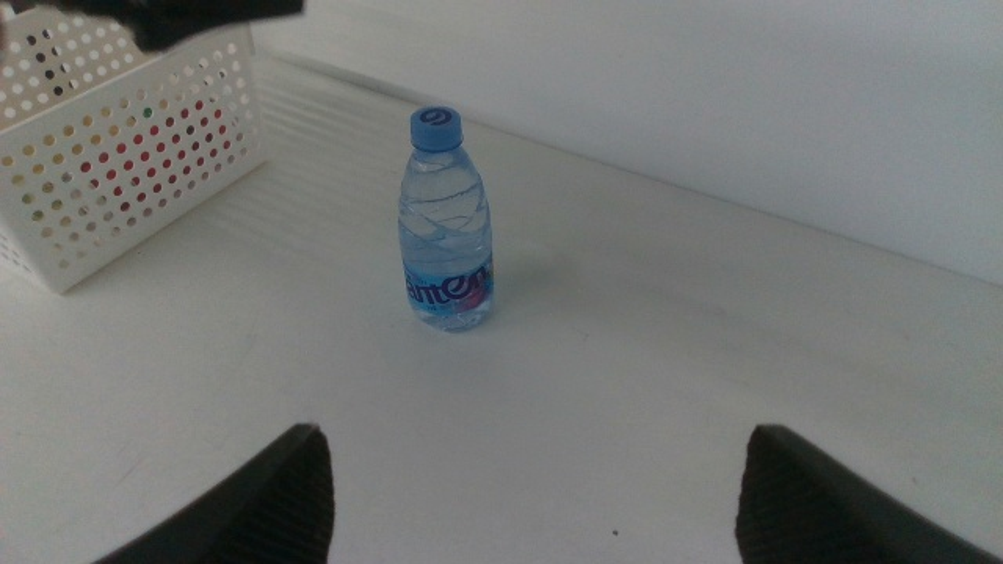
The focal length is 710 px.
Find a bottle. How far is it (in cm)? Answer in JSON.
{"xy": [444, 220], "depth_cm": 45.9}
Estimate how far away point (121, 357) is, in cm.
51.3
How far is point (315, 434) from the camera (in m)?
0.112
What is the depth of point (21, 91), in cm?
62.6
